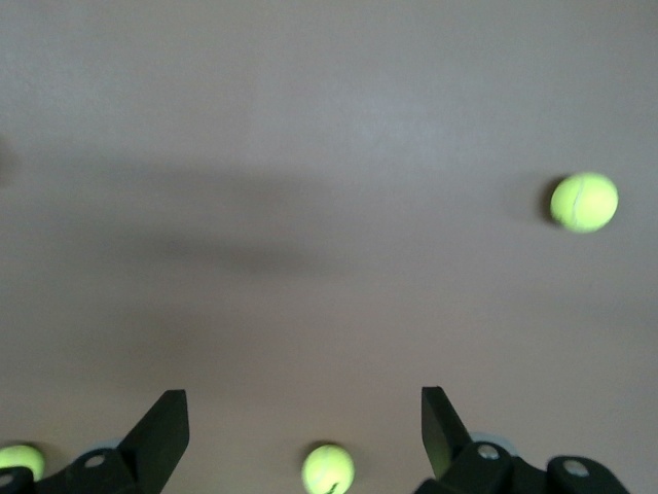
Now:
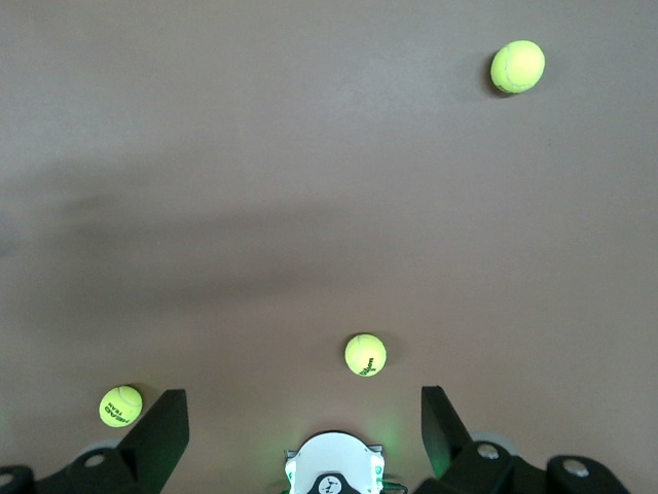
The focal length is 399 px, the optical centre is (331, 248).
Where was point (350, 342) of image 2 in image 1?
[314, 452]
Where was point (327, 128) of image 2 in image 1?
[350, 208]
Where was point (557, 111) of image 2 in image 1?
[609, 255]
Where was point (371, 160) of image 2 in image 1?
[392, 256]
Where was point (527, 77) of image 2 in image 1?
[594, 220]
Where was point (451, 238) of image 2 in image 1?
[458, 362]
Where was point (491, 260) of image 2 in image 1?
[495, 395]
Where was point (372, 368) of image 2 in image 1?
[335, 493]
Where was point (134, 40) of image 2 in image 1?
[143, 47]
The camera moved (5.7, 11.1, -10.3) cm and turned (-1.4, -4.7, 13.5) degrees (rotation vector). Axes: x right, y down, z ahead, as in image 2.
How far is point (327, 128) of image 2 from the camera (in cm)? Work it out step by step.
Match in image 1: (350, 208)
Lens distortion: small
With the camera's turn undone = (350, 208) rotated by (1.4, 4.7, -13.5) degrees = (372, 191)
Shift in y = 191 - 128 = 63 px
Pixels from centre = 191 - 248 = -57 px
Depth = (focal length * move down - pixels from centre * move ahead) / shift = (399 * 11.1 - (-57) * (-10.3)) / 63 = (4428.9 - 587.1) / 63 = 3841.8 / 63 = 61.0 cm
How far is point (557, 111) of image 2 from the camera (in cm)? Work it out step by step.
Match in image 1: (609, 255)
Lens distortion: small
With the camera's turn undone = (609, 255) rotated by (1.4, 4.7, -13.5) degrees = (653, 172)
Shift in x = 653 - 557 = 96 px
Pixels from centre = 653 - 331 = 322 px
Depth = (focal length * move right - pixels from centre * move ahead) / shift = (399 * 5.7 - 322 * (-10.3)) / 96 = (2274.3 - (-3316.6)) / 96 = 5590.9 / 96 = 58.2 cm
